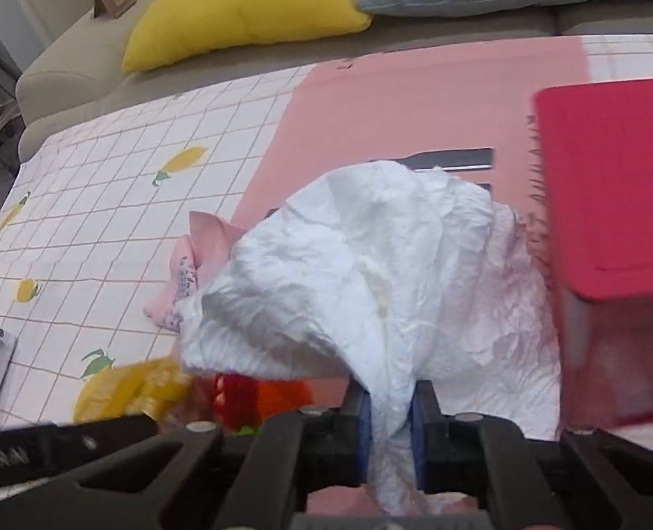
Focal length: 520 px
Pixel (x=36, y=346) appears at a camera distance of forty-three centimetres.
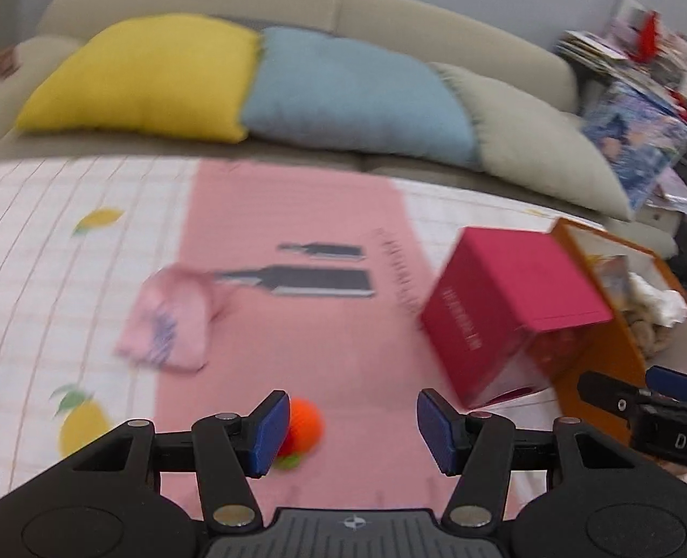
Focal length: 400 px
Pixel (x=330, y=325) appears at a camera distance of thirty-eight centimetres.
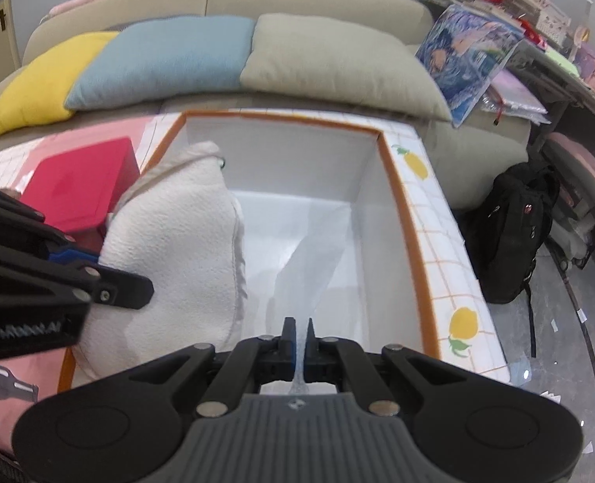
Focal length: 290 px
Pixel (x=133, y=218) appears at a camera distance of thirteen centimetres.
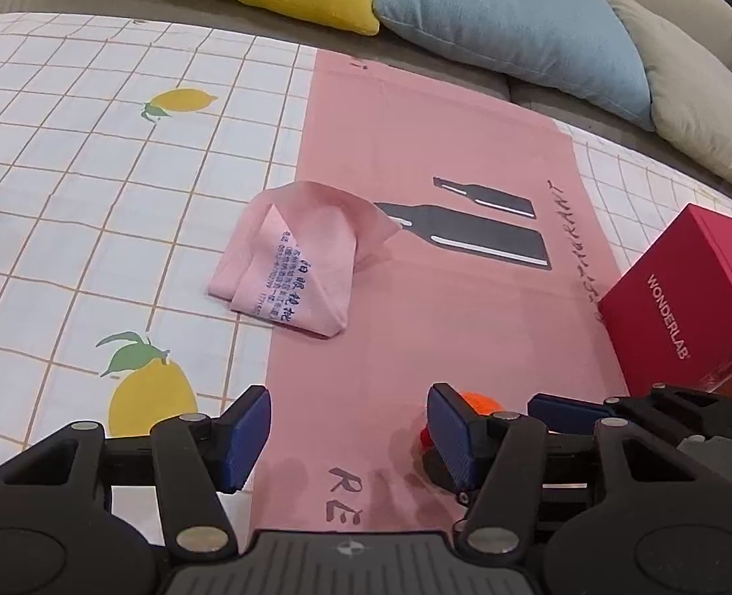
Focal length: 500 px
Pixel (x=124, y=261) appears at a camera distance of twenty-seven centimetres.
